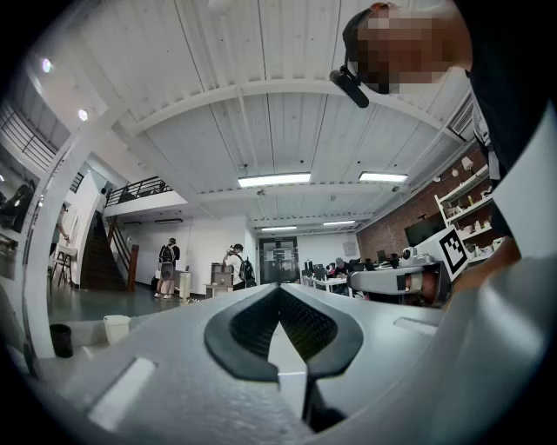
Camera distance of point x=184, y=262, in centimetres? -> 382.7 centimetres
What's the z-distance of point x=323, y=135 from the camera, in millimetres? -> 1893 millimetres
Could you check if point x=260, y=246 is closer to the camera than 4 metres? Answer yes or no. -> no
